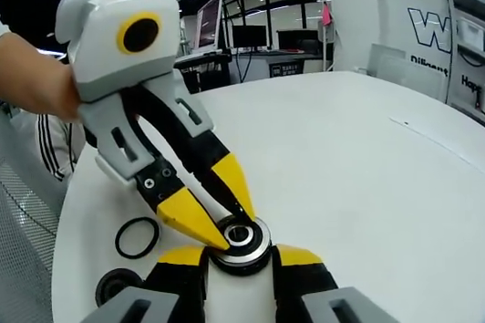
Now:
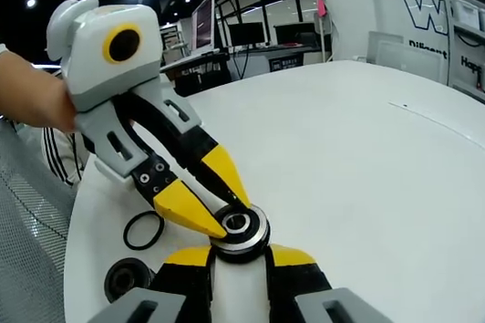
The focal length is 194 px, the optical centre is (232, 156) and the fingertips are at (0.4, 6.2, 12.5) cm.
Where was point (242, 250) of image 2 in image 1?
[244, 264]
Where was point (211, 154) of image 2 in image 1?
[221, 163]
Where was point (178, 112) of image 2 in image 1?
[189, 113]
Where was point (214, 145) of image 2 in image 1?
[225, 153]
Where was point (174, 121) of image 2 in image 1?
[185, 123]
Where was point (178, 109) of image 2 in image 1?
[189, 109]
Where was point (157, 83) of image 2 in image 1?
[170, 79]
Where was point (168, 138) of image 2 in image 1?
[177, 140]
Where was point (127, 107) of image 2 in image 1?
[135, 101]
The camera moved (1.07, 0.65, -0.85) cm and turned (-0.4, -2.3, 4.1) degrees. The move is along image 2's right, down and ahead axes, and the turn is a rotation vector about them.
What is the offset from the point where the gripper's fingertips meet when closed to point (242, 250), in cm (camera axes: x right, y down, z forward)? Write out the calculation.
In image 1: (244, 264)
Lens distortion: too large to triangulate
Estimated depth ~ 11.2 cm
Right of the camera ~ 0.6 cm
Down from the camera ~ 6.0 cm
From the fingertips = (right, down, depth) - fingertips = (0.6, 6.0, 11.2) - (0.4, 6.2, 12.5) = (0.2, -0.2, -1.3) cm
Would the fingertips close on that exact spot? yes
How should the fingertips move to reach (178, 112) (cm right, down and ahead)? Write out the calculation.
In image 1: (189, 113)
Lens distortion: too large to triangulate
Estimated depth ~ 14.2 cm
Right of the camera ~ -4.2 cm
Down from the camera ~ -3.4 cm
From the fingertips = (right, down, depth) - fingertips = (-4.2, -3.4, 14.2) - (0.4, 6.2, 12.5) = (-4.6, -9.6, 1.7) cm
Would the fingertips close on that exact spot? no
